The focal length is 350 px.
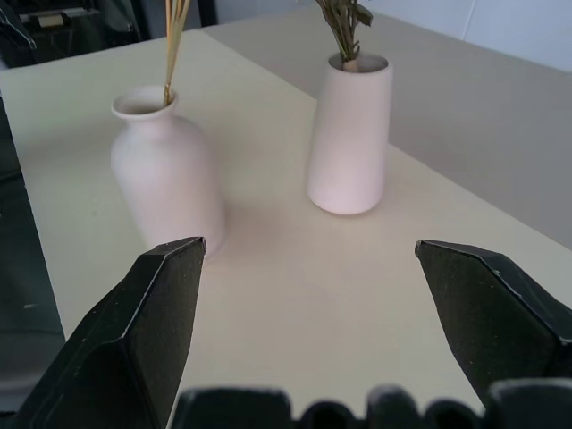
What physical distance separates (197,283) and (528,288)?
0.078 m

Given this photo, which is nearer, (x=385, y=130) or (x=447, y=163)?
(x=385, y=130)

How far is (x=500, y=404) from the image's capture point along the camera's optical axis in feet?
0.159

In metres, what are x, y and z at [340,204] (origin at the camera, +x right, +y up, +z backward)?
(0.055, 0.010, -0.341)

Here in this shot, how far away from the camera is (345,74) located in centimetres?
26.7

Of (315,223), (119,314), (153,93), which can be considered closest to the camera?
(119,314)

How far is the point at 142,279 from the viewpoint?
6.9cm

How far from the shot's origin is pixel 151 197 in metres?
0.263

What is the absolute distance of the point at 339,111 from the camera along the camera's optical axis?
28.5 cm

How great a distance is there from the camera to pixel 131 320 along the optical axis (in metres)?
0.060

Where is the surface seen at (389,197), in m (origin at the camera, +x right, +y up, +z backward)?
(0.112, 0.017, -0.371)

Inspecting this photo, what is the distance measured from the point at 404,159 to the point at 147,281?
15.71 inches

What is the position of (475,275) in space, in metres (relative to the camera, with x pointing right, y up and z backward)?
(0.041, -0.013, -0.075)

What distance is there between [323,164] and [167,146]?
0.141m

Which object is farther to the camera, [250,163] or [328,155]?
[250,163]

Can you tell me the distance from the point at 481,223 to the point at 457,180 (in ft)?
0.224

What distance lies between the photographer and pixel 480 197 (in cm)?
37.1

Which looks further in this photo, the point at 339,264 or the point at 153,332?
the point at 339,264

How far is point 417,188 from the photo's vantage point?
38.2 centimetres

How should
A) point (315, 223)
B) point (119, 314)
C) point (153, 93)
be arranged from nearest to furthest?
point (119, 314) → point (153, 93) → point (315, 223)

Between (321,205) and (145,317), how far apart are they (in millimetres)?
291

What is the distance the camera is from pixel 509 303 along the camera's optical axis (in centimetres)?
6.6

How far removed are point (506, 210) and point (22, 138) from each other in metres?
0.598
